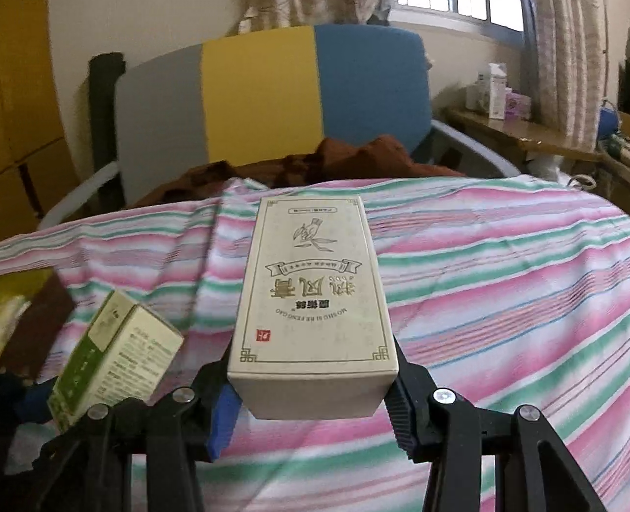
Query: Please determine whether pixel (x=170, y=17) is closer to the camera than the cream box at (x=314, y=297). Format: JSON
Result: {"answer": false}
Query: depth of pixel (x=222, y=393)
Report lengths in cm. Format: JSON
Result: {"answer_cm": 7.8}
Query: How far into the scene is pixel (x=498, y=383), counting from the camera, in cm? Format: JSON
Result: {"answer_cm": 17.6}
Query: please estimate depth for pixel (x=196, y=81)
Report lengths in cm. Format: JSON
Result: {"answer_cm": 81.0}
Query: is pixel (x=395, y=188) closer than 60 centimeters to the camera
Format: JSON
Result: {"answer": true}
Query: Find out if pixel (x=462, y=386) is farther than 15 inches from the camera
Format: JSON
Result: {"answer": false}
